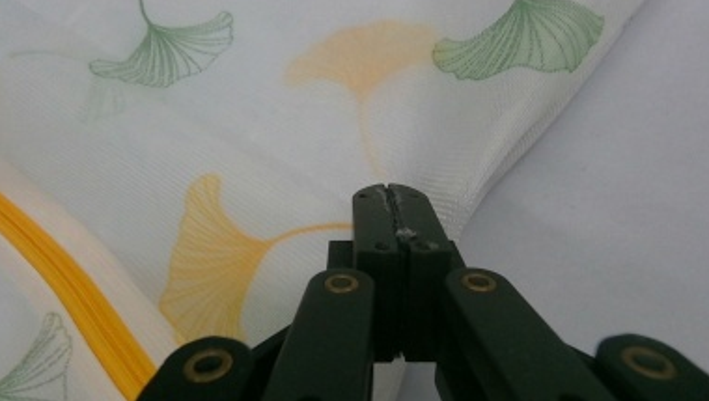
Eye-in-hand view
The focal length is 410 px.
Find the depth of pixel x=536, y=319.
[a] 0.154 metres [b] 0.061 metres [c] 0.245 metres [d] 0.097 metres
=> [b]
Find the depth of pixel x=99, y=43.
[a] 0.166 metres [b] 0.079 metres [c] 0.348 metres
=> [a]
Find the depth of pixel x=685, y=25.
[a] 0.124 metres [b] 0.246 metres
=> [a]
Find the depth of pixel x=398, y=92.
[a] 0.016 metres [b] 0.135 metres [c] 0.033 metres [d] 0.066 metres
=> [b]
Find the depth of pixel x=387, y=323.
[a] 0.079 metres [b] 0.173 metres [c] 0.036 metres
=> [a]
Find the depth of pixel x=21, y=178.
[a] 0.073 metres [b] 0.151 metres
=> [b]
